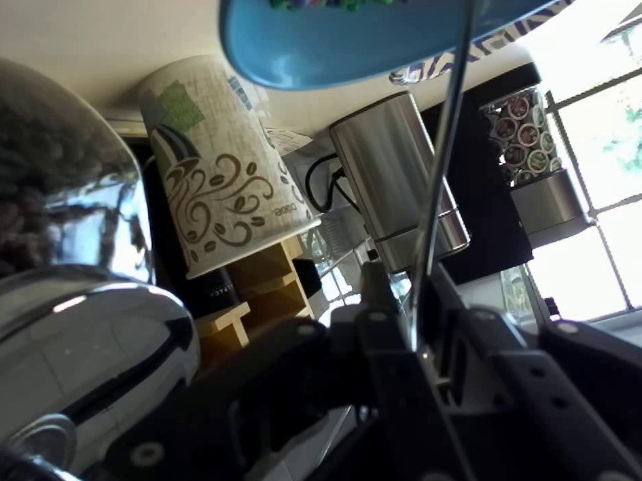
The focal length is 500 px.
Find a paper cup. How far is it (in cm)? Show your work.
Location: (225, 170)
Endpoints: (175, 61), (254, 252)
Span in the image = sqrt((254 - 175)^2 + (252 - 61)^2) = 207 px
Real span ≈ 11.4 cm
Distance from the camera = focal length * real span / span in the image = 500 * 11.4 / 207 = 27.5 cm
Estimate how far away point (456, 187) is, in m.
0.90
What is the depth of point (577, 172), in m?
3.82
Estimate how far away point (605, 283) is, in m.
3.84
